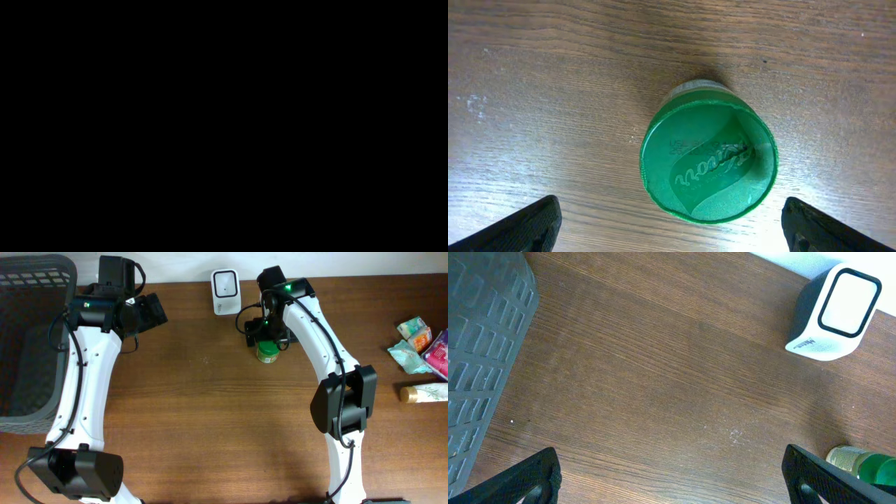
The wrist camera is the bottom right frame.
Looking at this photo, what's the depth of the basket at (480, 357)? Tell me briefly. 224 mm.
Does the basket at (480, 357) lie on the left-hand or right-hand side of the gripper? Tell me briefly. Left.
